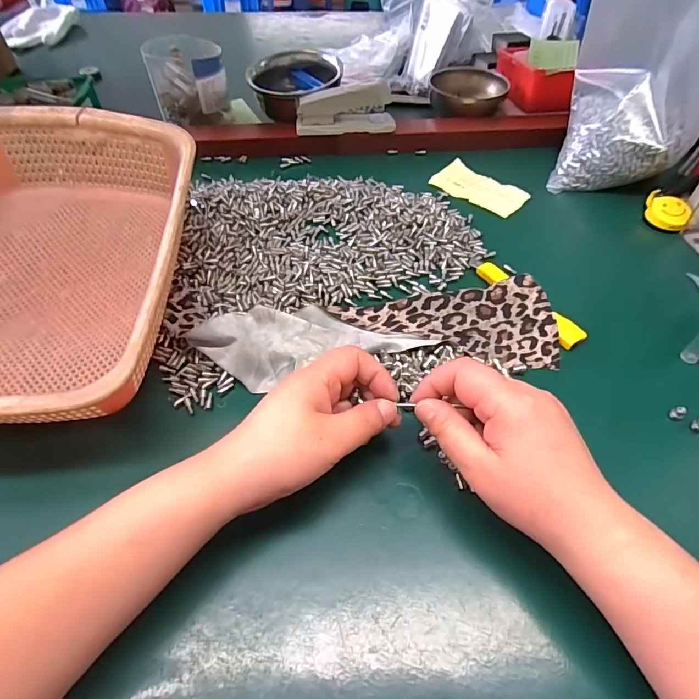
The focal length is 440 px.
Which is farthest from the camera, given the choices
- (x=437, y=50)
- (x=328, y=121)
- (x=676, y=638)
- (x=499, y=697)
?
(x=437, y=50)

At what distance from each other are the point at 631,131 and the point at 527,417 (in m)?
0.421

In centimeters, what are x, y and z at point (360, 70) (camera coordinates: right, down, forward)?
(1.7, -43.3, 67.5)

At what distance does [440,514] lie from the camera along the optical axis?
27.9 centimetres

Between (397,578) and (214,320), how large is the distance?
0.721 ft

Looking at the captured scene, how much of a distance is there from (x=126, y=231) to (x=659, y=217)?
548mm

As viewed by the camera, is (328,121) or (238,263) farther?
(328,121)

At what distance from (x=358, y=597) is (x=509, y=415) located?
13.6cm

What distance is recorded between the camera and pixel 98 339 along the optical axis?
352mm

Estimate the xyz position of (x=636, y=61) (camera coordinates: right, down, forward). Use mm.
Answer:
(304, -305, 463)

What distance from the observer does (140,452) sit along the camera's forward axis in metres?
0.322

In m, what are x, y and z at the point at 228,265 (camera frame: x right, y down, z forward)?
(-0.117, -0.082, 0.422)

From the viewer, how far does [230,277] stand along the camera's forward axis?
16.31 inches

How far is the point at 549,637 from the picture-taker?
9.39 inches

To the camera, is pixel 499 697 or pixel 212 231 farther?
pixel 212 231

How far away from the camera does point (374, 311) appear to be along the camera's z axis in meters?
0.389

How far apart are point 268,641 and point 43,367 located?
0.854ft

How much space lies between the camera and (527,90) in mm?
587

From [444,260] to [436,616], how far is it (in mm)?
306

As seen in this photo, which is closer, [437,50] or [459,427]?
[459,427]

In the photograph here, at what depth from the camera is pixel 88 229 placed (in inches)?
16.30

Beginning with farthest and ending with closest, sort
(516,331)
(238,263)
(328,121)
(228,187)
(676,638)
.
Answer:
(328,121) > (228,187) > (238,263) > (516,331) > (676,638)

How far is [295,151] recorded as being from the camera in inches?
22.14
